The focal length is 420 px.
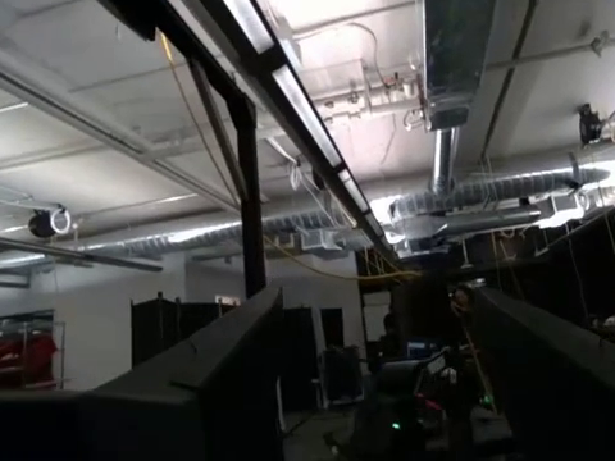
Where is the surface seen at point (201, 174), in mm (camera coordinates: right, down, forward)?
(-1064, -567, 4368)

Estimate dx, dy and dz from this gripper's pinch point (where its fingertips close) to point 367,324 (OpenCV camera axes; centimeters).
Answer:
(77.9, 123.2, 537.1)

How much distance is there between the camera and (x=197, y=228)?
510.0 centimetres

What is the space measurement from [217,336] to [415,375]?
58.9 cm

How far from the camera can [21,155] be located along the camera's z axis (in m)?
3.817

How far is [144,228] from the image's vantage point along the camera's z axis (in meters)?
5.247

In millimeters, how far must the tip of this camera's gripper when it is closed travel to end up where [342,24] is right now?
2783

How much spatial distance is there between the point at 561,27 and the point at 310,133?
6.714ft

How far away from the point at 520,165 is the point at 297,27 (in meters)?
3.083

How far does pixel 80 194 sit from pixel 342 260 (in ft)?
10.639

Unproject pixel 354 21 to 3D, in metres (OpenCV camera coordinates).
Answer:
(0.288, -1.274, 2.514)

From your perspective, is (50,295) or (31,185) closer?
(31,185)

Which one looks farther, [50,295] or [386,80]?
[50,295]

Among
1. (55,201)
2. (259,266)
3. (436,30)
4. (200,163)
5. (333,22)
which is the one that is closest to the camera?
(259,266)

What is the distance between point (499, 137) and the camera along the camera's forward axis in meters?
4.093

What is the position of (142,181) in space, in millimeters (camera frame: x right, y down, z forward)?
(-1677, -506, 4448)

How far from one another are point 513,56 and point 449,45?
3.304 feet

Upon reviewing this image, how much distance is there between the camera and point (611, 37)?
8.994ft

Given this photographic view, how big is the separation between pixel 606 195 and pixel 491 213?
56.17 inches

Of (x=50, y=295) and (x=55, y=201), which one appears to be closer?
(x=55, y=201)

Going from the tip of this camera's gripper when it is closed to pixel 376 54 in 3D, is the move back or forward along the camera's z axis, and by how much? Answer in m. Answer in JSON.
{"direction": "forward", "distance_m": 2.717}

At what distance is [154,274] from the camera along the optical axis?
5.769 meters

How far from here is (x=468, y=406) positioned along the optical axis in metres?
0.774

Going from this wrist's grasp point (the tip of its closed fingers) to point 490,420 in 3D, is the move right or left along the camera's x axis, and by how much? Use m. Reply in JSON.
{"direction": "right", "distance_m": 0.582}

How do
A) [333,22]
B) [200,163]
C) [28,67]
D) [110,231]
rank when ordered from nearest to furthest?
[333,22] < [28,67] < [200,163] < [110,231]

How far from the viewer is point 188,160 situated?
4.073m

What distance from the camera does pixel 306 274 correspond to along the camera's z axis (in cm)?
591.1
